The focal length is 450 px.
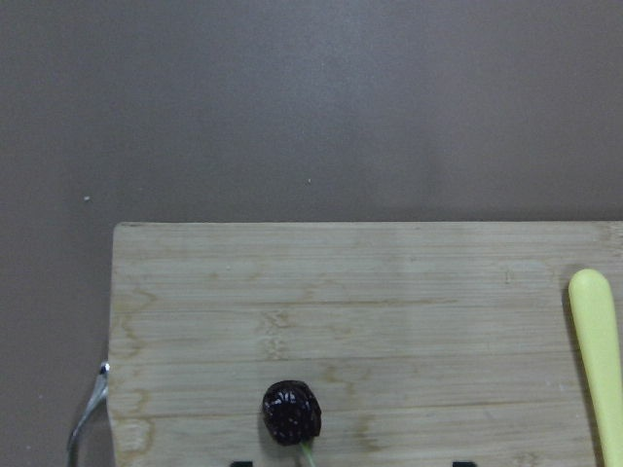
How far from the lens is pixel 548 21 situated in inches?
10.39

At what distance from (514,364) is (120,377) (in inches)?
7.14

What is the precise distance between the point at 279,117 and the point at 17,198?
13.6 cm

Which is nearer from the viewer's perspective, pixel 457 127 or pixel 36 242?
pixel 36 242

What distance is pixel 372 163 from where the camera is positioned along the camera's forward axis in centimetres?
24.0

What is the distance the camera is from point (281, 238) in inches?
8.38

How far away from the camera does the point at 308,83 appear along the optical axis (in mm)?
244

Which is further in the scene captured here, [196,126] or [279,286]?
[196,126]

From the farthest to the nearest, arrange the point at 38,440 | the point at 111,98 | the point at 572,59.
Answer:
the point at 572,59 → the point at 111,98 → the point at 38,440

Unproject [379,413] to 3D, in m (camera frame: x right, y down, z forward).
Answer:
(0.030, 0.083, 0.205)

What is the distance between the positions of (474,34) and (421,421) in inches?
8.33

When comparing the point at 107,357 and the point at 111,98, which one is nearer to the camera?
the point at 107,357

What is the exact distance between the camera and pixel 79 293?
0.707 ft

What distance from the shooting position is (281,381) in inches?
7.64

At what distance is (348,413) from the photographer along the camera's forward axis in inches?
8.03

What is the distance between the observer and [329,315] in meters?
0.21

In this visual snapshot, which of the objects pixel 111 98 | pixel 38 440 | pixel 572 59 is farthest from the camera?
pixel 572 59

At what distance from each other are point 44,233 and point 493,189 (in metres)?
0.23

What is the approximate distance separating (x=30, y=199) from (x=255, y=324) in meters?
0.13

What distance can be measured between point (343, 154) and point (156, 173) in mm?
97

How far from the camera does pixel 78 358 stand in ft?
0.69

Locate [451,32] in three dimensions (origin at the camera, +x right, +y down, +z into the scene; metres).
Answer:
(0.079, -0.114, 0.257)

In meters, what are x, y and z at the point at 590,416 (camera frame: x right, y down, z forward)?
(0.133, 0.089, 0.214)
